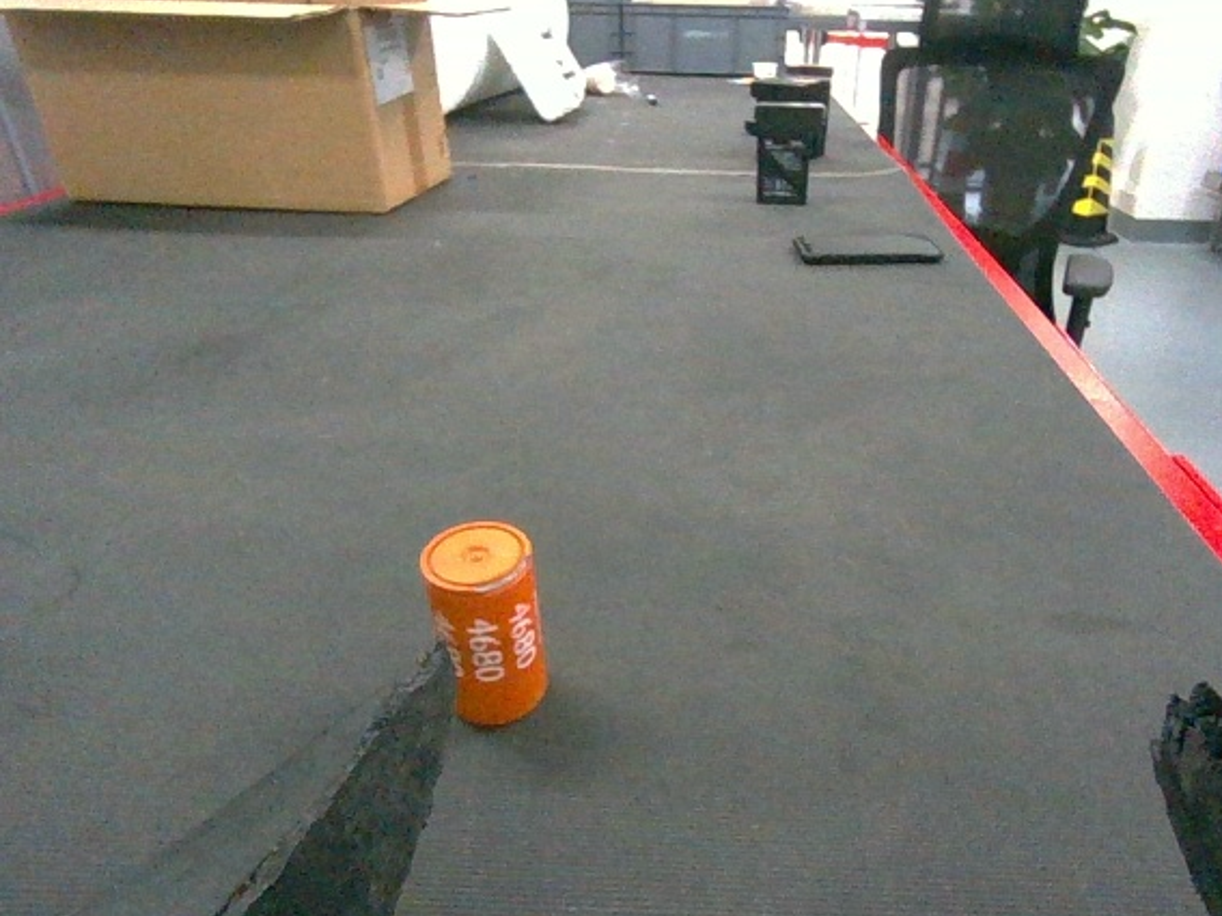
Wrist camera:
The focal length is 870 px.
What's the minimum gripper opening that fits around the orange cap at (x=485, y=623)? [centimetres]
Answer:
4.1 centimeters
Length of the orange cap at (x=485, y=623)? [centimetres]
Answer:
9.1 centimeters
